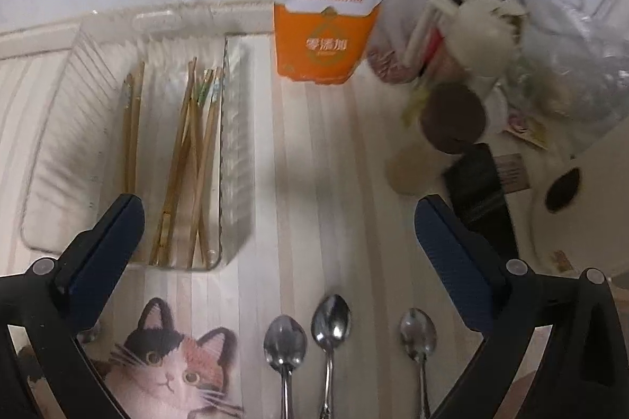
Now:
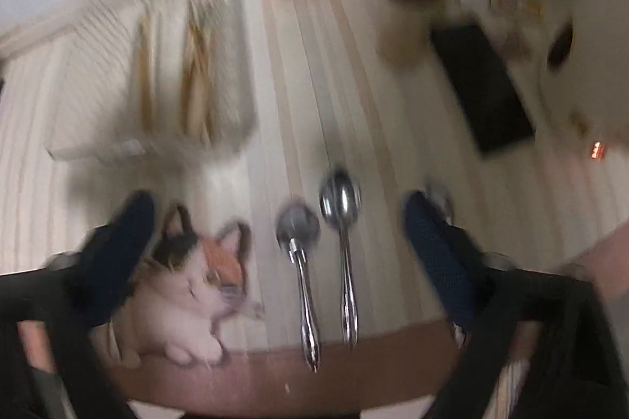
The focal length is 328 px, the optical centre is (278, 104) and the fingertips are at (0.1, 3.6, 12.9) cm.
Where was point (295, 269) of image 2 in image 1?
[278, 381]
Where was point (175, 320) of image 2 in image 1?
[150, 408]
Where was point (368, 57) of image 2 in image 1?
[377, 176]
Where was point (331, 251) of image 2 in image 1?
[315, 367]
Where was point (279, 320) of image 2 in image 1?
out of view
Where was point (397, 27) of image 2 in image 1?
[417, 158]
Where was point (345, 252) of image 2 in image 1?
[329, 367]
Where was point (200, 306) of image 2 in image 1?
[177, 399]
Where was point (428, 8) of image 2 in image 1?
[460, 155]
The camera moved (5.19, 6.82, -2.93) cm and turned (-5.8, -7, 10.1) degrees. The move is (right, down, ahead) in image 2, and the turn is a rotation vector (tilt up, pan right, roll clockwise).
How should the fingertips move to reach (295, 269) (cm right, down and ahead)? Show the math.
Same point in image 1: (278, 381)
Lens distortion: too large to triangulate
Estimated depth ≈ 25.6 cm
Right of the camera ≈ 1.4 cm
Down from the camera ≈ 14.3 cm
Offset = (right, down, depth) - fingertips = (1.4, 14.3, 25.6) - (0.1, 3.6, 12.9) = (1.3, 10.7, 12.7) cm
Is that point where the fingertips would close? no
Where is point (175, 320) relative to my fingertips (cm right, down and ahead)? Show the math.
Same point in image 1: (150, 408)
Lens distortion: too large to triangulate
Estimated depth ≈ 24.8 cm
Right of the camera ≈ -9.7 cm
Down from the camera ≈ 20.4 cm
Offset = (right, down, depth) - fingertips = (-9.7, 20.4, 24.8) - (0.1, 3.6, 12.9) = (-9.8, 16.8, 11.9) cm
Is that point where the fingertips would close? no
